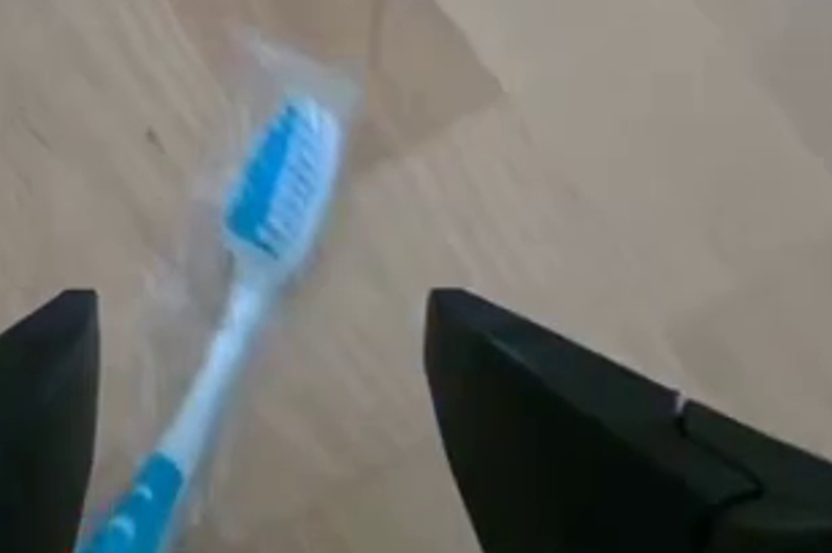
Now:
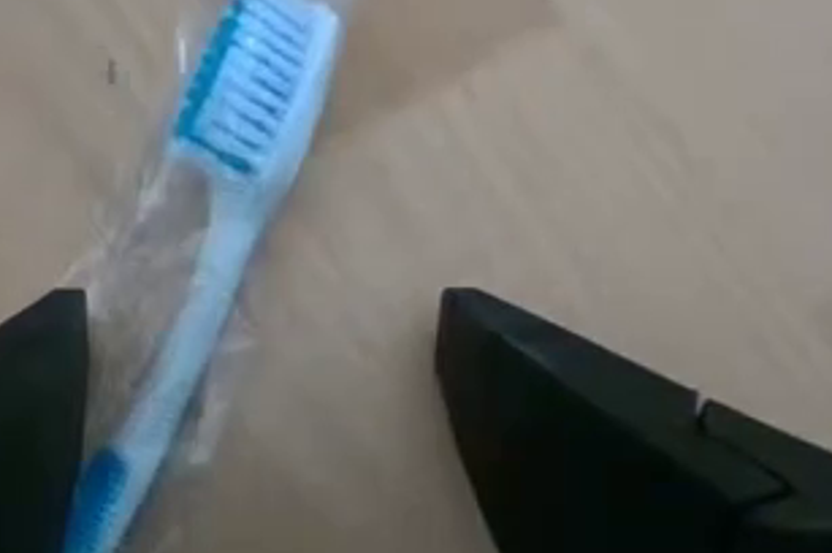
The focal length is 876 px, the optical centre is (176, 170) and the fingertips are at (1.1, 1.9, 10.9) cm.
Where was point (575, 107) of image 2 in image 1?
[508, 170]
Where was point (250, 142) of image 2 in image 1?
[280, 234]
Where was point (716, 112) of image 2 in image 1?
[611, 175]
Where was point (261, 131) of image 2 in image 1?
[288, 226]
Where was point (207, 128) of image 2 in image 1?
[251, 226]
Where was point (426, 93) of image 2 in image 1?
[398, 158]
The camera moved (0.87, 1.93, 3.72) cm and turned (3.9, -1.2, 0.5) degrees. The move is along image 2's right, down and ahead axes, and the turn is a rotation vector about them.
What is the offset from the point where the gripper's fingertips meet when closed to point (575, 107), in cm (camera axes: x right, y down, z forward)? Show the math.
Match in image 1: (508, 170)
Lens distortion: small
Corrected for the turn = (508, 170) rotated by (-3.9, 1.2, -0.5) degrees = (530, 227)
Shift in y = 227 - 107 = 120 px
Pixels from centre = 227 - 170 = 57 px
Depth = (focal length * move down - pixels from centre * move ahead) / shift = (876 * 1.93 - 57 * 3.72) / 120 = (1690.68 - 212.04) / 120 = 1478.64 / 120 = 12.3 cm
Right of the camera = (x - centre x) * depth / focal length = (575 - 176) * 12.3 / 876 = 5.6 cm
Down from the camera = (y - centre y) * depth / focal length = (107 - 170) * 12.3 / 876 = -0.9 cm
Offset = (right, down, depth) - fingertips = (5.6, -0.9, 12.3) - (1.1, 1.9, 10.9) = (4.5, -2.8, 1.4) cm
Would closing now pinch that exact spot? no
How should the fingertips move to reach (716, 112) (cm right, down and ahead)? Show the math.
Match in image 1: (611, 175)
Lens distortion: small
Corrected for the turn = (611, 175) rotated by (-3.9, 1.2, -0.5) degrees = (636, 231)
Shift in y = 231 - 112 = 119 px
Pixels from centre = 231 - 170 = 61 px
Depth = (focal length * move down - pixels from centre * move ahead) / shift = (876 * 1.93 - 61 * 3.72) / 119 = (1690.68 - 226.92) / 119 = 1463.76 / 119 = 12.3 cm
Right of the camera = (x - centre x) * depth / focal length = (716 - 176) * 12.3 / 876 = 7.6 cm
Down from the camera = (y - centre y) * depth / focal length = (112 - 170) * 12.3 / 876 = -0.8 cm
Offset = (right, down, depth) - fingertips = (7.6, -0.8, 12.3) - (1.1, 1.9, 10.9) = (6.5, -2.7, 1.4) cm
Would closing now pinch that exact spot? no
